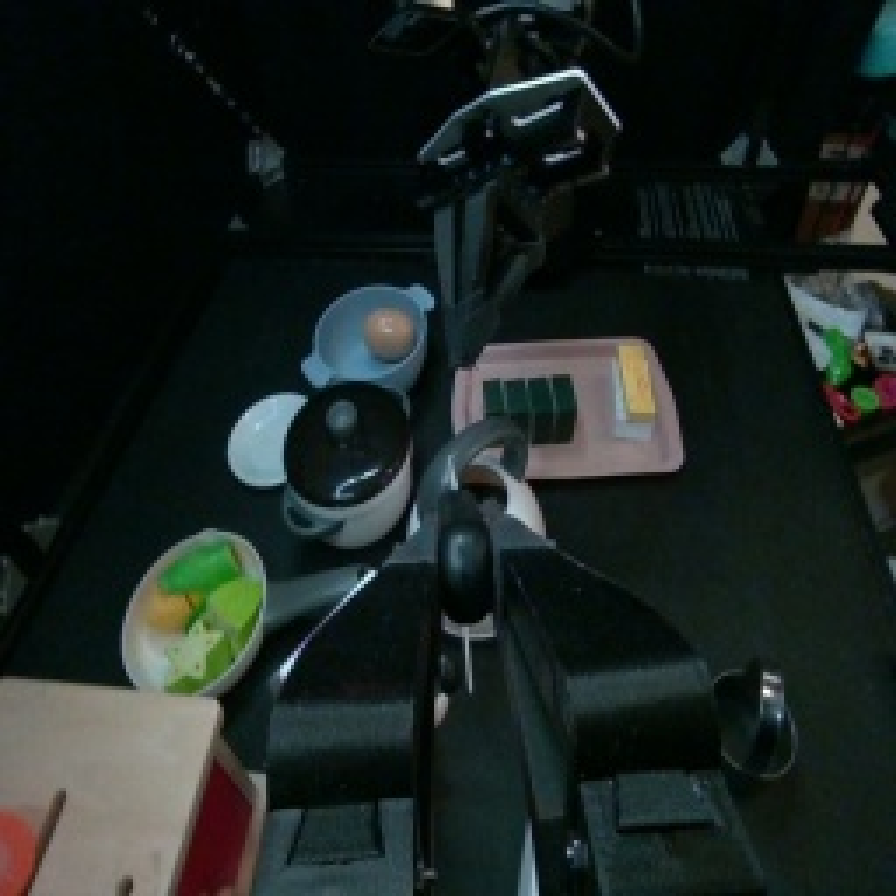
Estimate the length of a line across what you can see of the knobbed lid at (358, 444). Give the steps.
Actual size ~ 9.3 cm
Edge pixels: (288, 444), (407, 444)
Apparent size = 407 - 288 = 119 px
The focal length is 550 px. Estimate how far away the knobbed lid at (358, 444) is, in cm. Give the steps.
Depth = focal length * actual size / apparent size = 550 * 9.3 / 119 = 43.0 cm
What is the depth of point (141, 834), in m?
0.261
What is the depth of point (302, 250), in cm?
66.6
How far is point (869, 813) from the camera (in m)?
0.338
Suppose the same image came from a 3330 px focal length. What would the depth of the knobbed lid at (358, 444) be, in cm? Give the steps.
Depth = focal length * actual size / apparent size = 3330 * 9.3 / 119 = 260.2 cm
